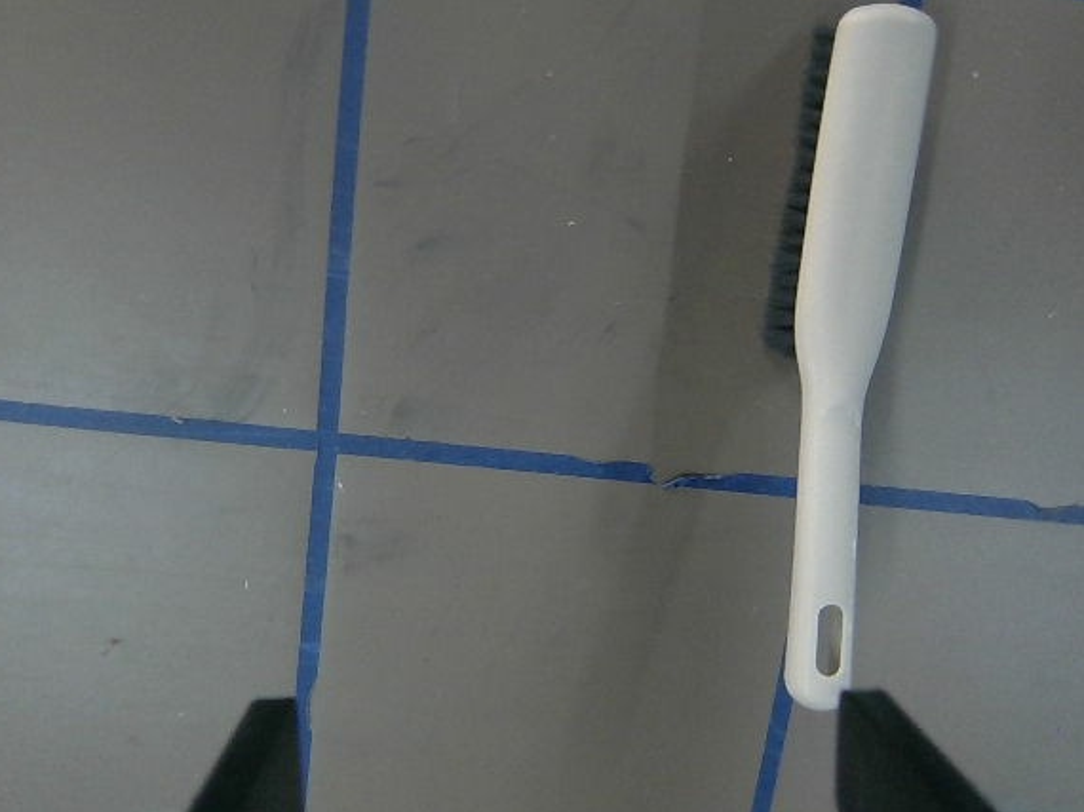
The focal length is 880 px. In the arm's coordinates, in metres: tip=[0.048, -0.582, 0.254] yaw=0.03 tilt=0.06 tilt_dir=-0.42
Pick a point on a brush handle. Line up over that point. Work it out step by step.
Brush handle: at (877, 90)
Spot straight below the gripper: (499, 450)
Error right in the image: about 0.145 m
Error up in the image: about 0.147 m
Image right, in the arm's axes = (cos(yaw), sin(yaw)) = (cos(0.03), sin(0.03)) = (1.000, 0.030)
Image up, in the arm's axes = (-sin(yaw), cos(yaw)) = (-0.030, 1.000)
Move = error right * image right + error up * image up = 0.145 * (1.000, 0.030) + 0.147 * (-0.030, 1.000) = (0.141, 0.151) m
Target = tip + move = (0.048, -0.582) + (0.141, 0.151) = (0.189, -0.431) m
Length of the move = sqrt(0.141^2 + 0.151^2) = 0.207 m
Lined up to begin with (within 0.02 m)? 0.207 >= 0.02, so no
